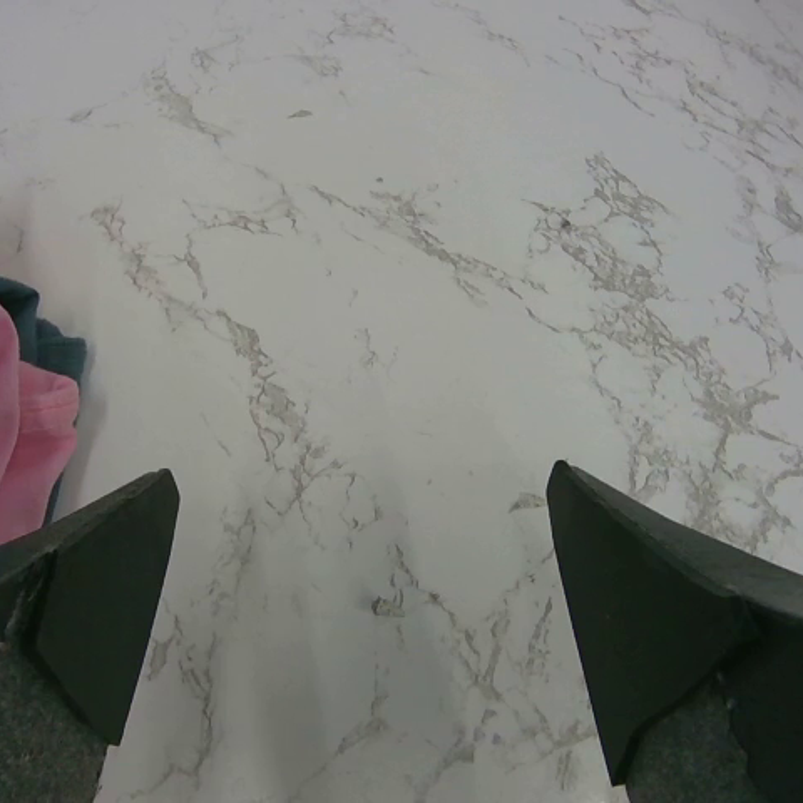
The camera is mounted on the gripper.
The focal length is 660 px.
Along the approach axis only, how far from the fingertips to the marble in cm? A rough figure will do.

15 cm

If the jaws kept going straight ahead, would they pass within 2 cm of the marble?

no

